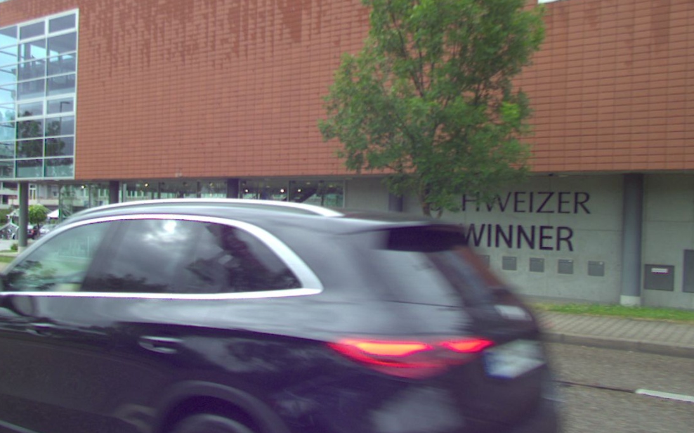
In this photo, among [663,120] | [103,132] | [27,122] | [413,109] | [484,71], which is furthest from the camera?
[27,122]

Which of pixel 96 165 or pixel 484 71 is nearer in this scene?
pixel 484 71

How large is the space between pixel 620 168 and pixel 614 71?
270cm

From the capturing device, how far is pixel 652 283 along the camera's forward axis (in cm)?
308

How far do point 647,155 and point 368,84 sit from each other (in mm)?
9228

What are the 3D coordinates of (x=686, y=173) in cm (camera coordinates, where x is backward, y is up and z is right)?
(-1996, 120, 942)

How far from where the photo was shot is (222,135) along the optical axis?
25.7 meters

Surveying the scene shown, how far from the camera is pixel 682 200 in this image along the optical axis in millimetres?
20846

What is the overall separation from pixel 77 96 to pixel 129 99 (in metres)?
3.74

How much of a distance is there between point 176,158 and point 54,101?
906cm

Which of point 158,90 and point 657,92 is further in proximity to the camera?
point 158,90

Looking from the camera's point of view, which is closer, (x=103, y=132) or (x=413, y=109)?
(x=413, y=109)

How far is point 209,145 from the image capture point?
1025 inches

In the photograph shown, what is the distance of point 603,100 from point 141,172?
60.6ft

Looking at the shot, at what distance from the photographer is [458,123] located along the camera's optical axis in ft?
48.7

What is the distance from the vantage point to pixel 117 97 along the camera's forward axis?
28436mm

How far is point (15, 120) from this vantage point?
31928 millimetres

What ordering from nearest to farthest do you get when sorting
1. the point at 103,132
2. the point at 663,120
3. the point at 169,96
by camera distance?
the point at 663,120, the point at 169,96, the point at 103,132

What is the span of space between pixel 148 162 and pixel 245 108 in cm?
571

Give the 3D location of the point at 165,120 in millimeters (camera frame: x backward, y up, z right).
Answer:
(-27135, 4132, -8068)

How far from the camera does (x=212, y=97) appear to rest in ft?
85.3

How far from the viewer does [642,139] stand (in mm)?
19322

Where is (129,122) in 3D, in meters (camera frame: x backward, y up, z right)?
(-28.11, 4.25, -10.09)
